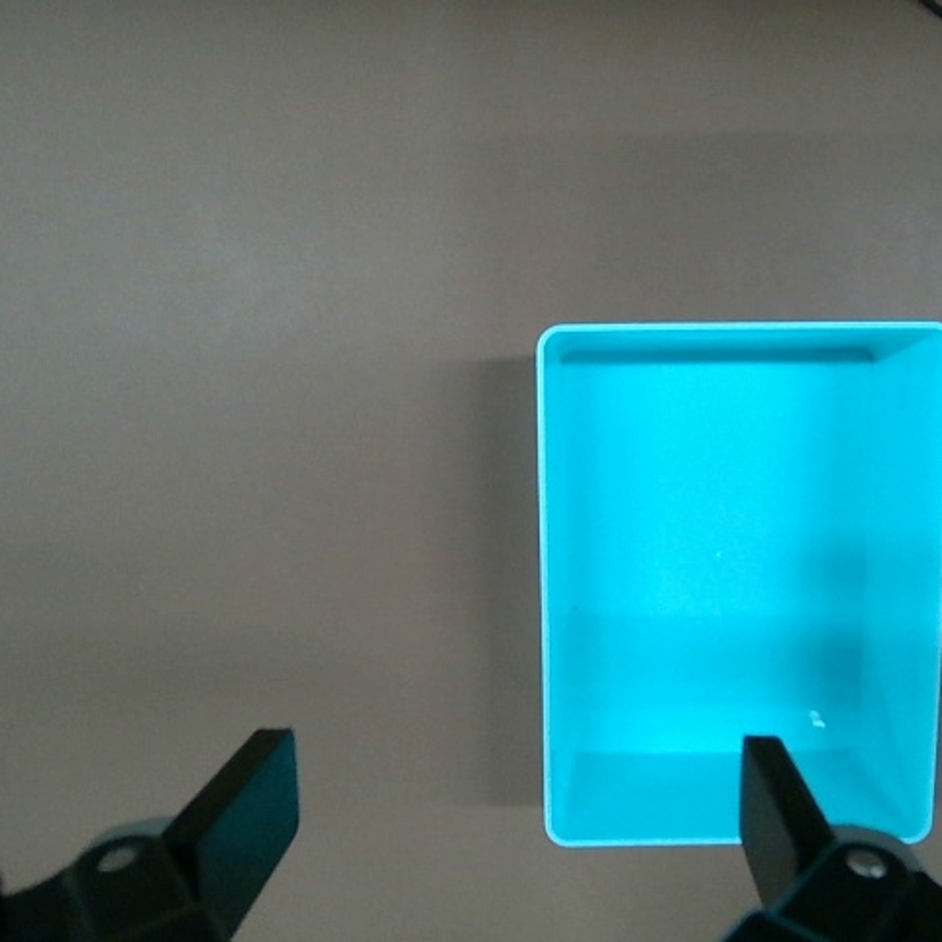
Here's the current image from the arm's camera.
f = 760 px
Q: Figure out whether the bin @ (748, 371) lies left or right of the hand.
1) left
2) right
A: 2
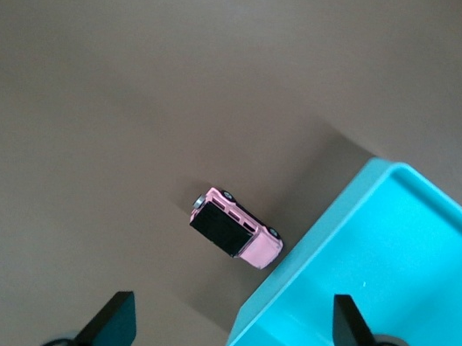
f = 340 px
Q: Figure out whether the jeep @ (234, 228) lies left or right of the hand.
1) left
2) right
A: 1
